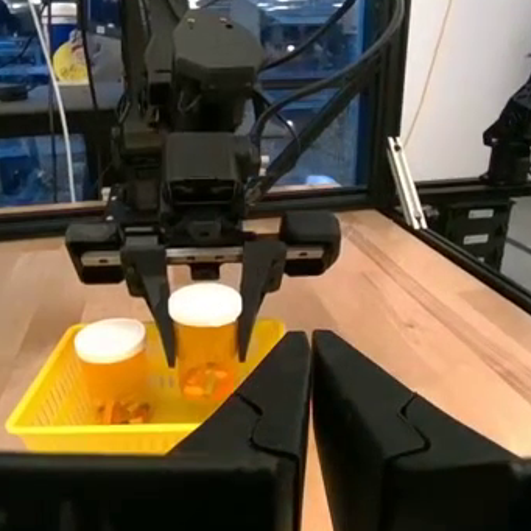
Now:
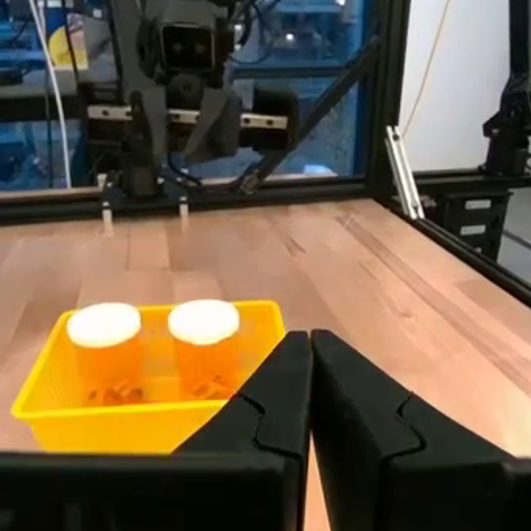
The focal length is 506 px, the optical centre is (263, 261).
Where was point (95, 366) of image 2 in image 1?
[102, 382]
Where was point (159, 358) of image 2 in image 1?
[166, 374]
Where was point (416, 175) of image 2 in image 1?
[418, 185]
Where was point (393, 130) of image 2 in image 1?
[394, 140]
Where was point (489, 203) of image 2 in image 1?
[492, 212]
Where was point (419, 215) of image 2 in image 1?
[422, 225]
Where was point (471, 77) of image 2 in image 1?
[471, 85]
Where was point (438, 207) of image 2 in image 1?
[440, 217]
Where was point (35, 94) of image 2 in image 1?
[39, 110]
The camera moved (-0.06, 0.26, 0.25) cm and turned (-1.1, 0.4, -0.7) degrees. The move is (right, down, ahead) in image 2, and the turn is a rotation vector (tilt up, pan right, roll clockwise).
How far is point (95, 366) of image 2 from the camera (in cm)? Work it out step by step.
Same point in image 1: (102, 382)
Lens distortion: small
With the camera's turn undone = (102, 382) rotated by (1.1, -0.4, 0.7) degrees = (97, 370)
Disparity in y = 370 - 366 = 4 px, too small to triangulate
Depth ≈ 31.4 cm
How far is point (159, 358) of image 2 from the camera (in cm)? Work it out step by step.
Same point in image 1: (166, 374)
Lens distortion: small
With the camera's turn undone = (166, 374) rotated by (1.1, -0.4, 0.7) degrees = (161, 363)
Disparity in y = 363 - 358 = 5 px, too small to triangulate
Depth ≈ 36.3 cm
